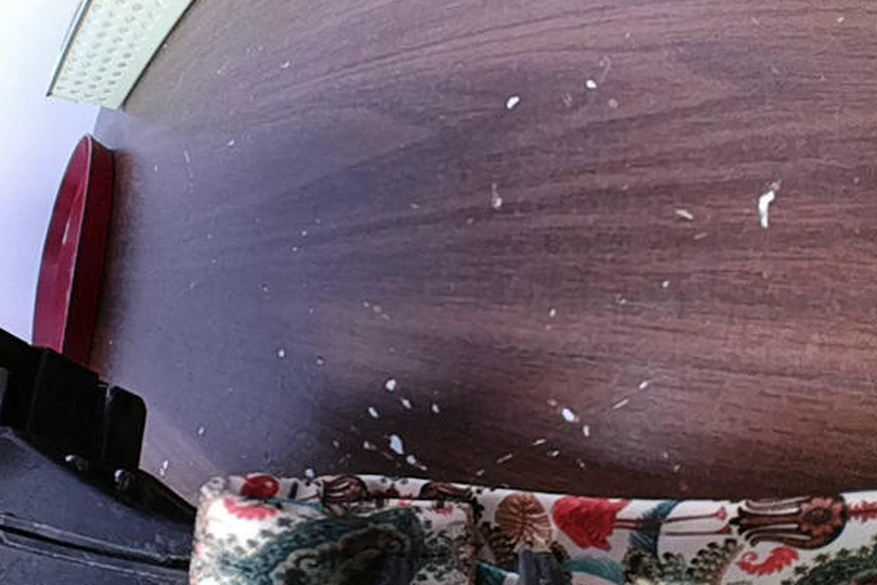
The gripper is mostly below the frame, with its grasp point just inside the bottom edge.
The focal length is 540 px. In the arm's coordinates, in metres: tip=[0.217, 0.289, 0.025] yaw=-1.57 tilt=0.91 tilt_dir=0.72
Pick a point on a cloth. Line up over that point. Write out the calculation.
Cloth: pixel (803, 584)
Where the gripper would land: (508, 560)
Offset right in the picture ~ 0.060 m
Offset up in the picture ~ -0.001 m
Picture right, in the arm's axes = (cos(yaw), sin(yaw)) = (cos(-1.57), sin(-1.57)) = (0.001, -1.000)
Picture up, in the arm's axes = (-sin(yaw), cos(yaw)) = (1.000, 0.001)
Move = offset right * picture right + offset up * picture up = 0.060 * (0.001, -1.000) + (-0.001) * (1.000, 0.001) = (-0.001, -0.060) m
New position = tip + move = (0.217, 0.289) + (-0.001, -0.060) = (0.216, 0.229) m
Distance to move = sqrt((-0.001)**2 + (-0.060)**2) = 0.060 m
Already lined up (within 0.02 m)? 0.060 >= 0.02, so no
